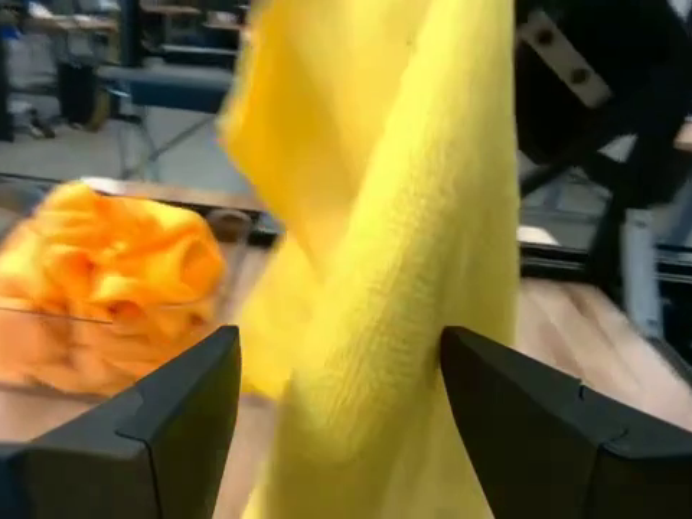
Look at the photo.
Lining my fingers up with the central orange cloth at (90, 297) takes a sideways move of 15 cm to the left.
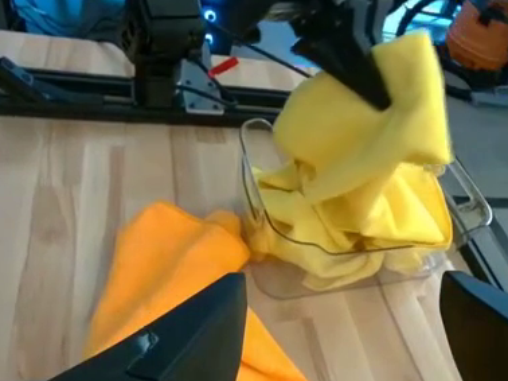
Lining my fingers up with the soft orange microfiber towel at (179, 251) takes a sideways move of 14 cm to the left.
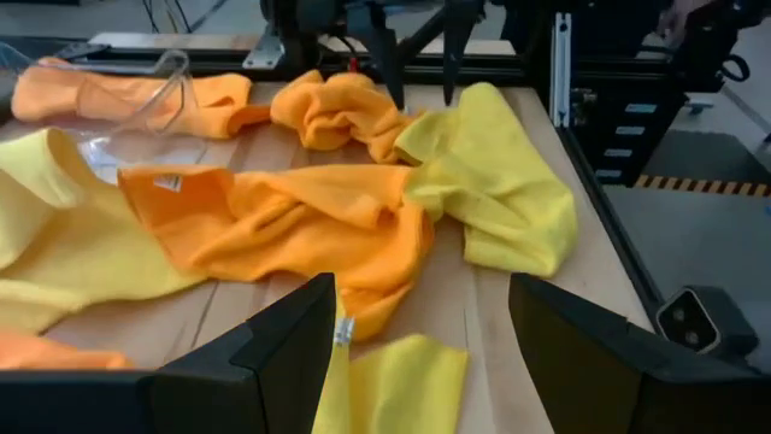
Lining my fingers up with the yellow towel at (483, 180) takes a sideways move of 8 cm to the right.
